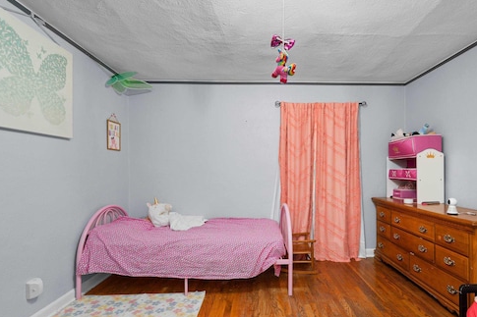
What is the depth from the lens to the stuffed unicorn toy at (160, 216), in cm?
312.5
